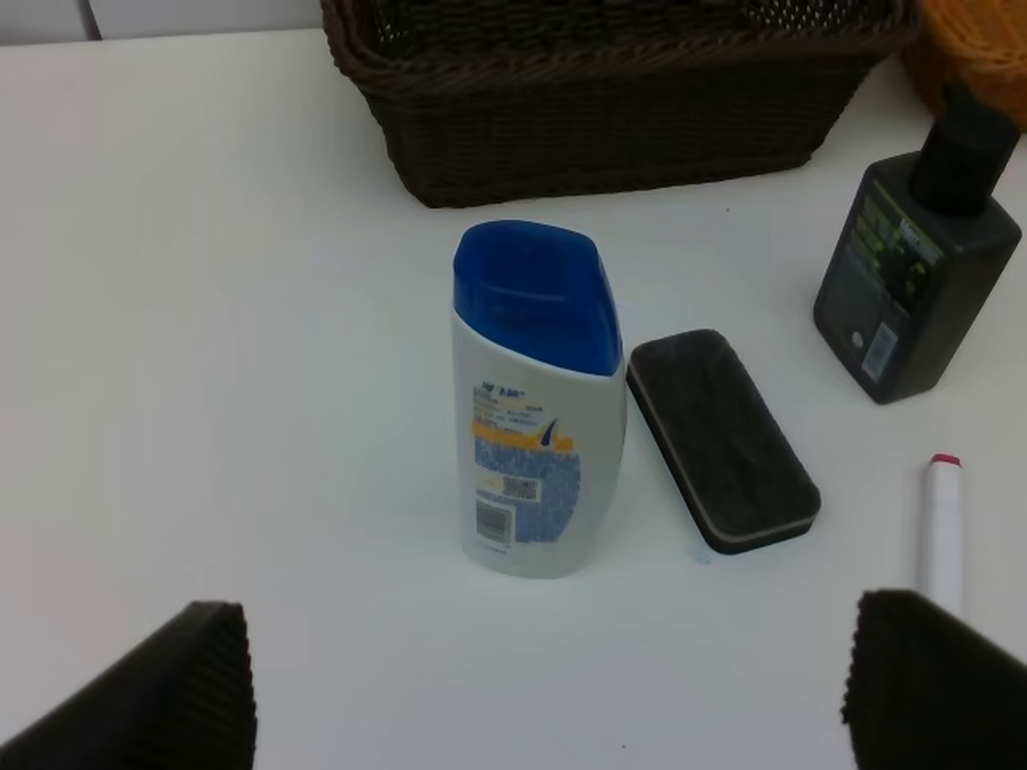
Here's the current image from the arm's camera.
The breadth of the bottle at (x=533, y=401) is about 0.056 metres.
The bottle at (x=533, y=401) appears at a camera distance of 0.304 metres.
